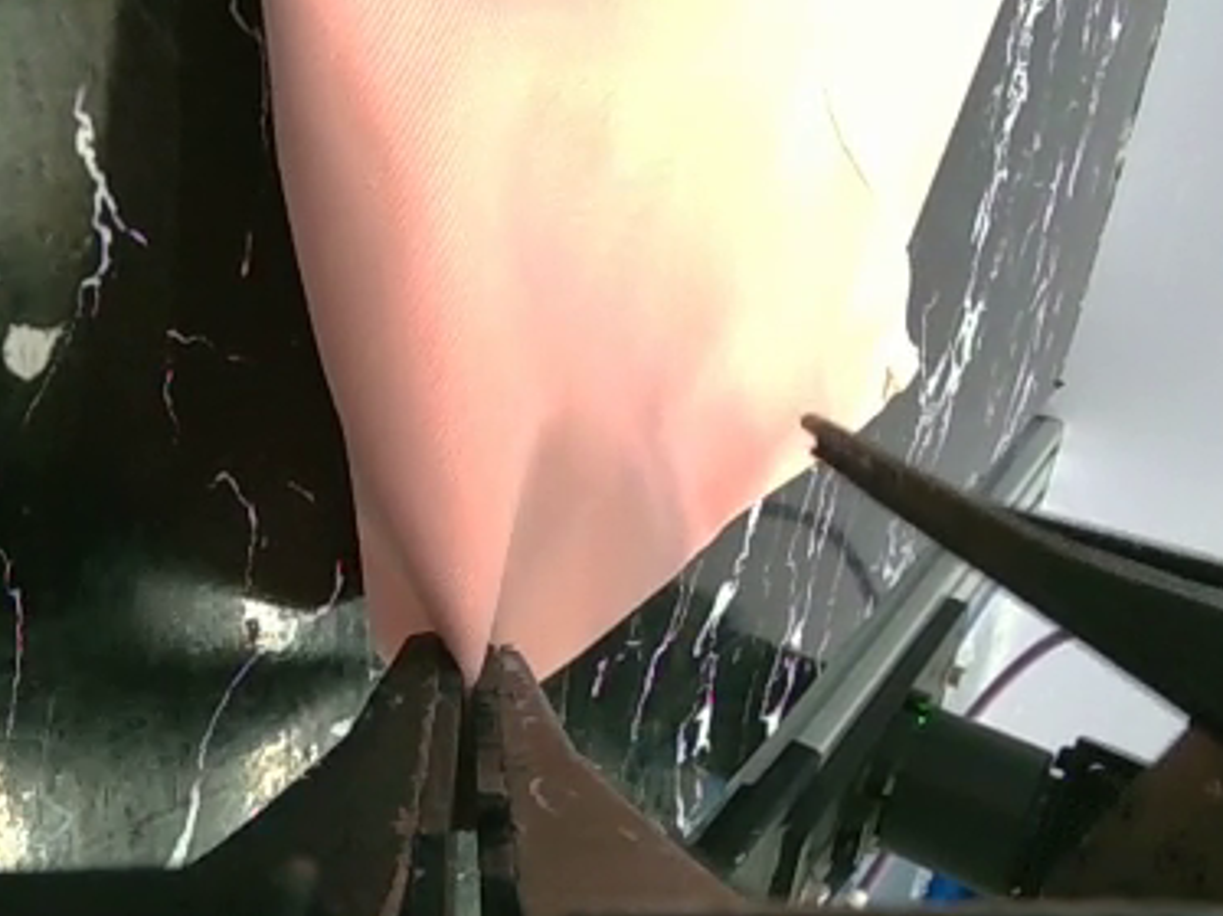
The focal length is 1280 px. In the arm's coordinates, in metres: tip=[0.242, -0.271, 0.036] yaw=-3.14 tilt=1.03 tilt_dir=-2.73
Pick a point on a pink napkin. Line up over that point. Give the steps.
Pink napkin: pixel (600, 250)
Going straight down, the gripper lands at: (290, 594)
Gap right in the picture ≈ 0.069 m
Gap up in the picture ≈ 0.028 m
Picture right, in the arm's axes = (cos(yaw), sin(yaw)) = (cos(-3.14), sin(-3.14)) = (-1.000, -0.002)
Picture up, in the arm's axes = (-sin(yaw), cos(yaw)) = (0.002, -1.000)
Move = gap right × picture right + gap up × picture up = 0.069 × (-1.000, -0.002) + 0.028 × (0.002, -1.000) = (-0.069, -0.028) m
New position = tip + move = (0.242, -0.271) + (-0.069, -0.028) = (0.173, -0.299) m
Distance to move = √((-0.069)² + (-0.028)²) = 0.074 m
Lined up before moving (within 0.02 m)? 0.074 ≥ 0.02, so no
